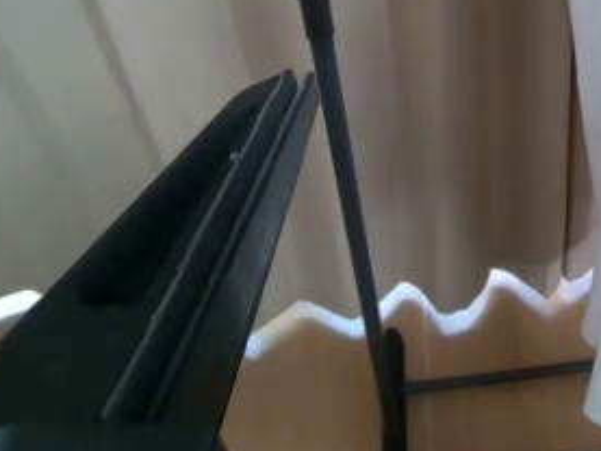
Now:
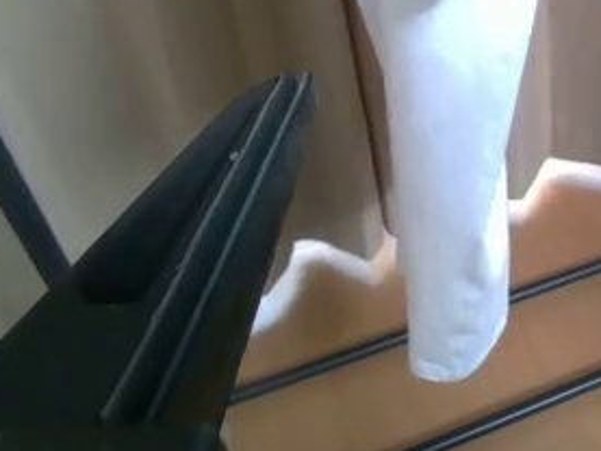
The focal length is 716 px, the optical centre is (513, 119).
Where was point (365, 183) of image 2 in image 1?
[556, 237]
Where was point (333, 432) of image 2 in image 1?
[504, 431]
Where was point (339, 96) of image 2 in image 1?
[553, 177]
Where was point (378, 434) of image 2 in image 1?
[538, 442]
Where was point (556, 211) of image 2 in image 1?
out of view
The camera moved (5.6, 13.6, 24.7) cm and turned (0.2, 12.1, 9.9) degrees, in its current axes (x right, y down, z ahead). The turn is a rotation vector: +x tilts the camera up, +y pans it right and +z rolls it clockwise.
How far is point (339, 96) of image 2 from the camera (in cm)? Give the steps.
Same point in image 1: (553, 177)
Lens distortion: small
With the camera's turn undone = (553, 177) rotated by (-0.2, -12.1, -9.9) degrees = (411, 185)
Parallax in y = 185 − 96 = 89 px
Pixels from centre = 185 − 119 = 66 px
Depth = (focal length × move down − pixels from centre × move ahead) / parallax = (716 × 13.6 − 66 × 24.7) / 89 = (9737.6 − 1630.2) / 89 = 8107.4 / 89 = 91.1 cm
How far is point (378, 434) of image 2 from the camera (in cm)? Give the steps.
Same point in image 1: (538, 442)
Lens distortion: small
With the camera's turn undone = (538, 442) rotated by (-0.2, -12.1, -9.9) degrees = (443, 451)
Parallax in x = 443 − 378 = 65 px
Pixels from centre = 443 − 513 = -70 px
Depth = (focal length × move right − pixels from centre × move ahead) / parallax = (716 × 5.6 − (-70) × 24.7) / 65 = (4009.6 − (-1729)) / 65 = 5738.6 / 65 = 88.3 cm
